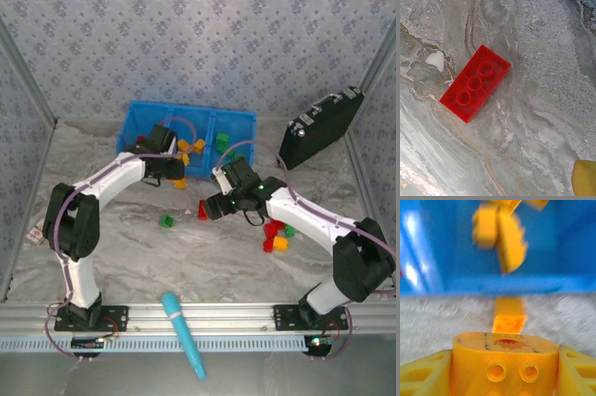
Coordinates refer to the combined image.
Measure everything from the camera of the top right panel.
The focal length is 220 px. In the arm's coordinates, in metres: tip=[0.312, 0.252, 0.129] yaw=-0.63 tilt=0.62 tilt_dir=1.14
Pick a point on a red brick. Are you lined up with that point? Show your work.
Red brick: at (474, 83)
Going straight down, the gripper lands at: (502, 146)
Offset right in the image ≈ -0.022 m
Offset up in the image ≈ 0.057 m
Image right, in the arm's axes = (cos(yaw), sin(yaw)) = (cos(-0.63), sin(-0.63)) = (0.808, -0.589)
Image up, in the arm's axes = (-sin(yaw), cos(yaw)) = (0.589, 0.808)
Move = offset right · image right + offset up · image up = -0.022 · (0.808, -0.589) + 0.057 · (0.589, 0.808) = (0.016, 0.059) m
Goal = tip + move = (0.312, 0.252) + (0.016, 0.059) = (0.328, 0.311) m
Distance to move = √(0.016² + 0.059²) = 0.061 m
Lined up (within 0.02 m)? 0.061 ≥ 0.02, so no
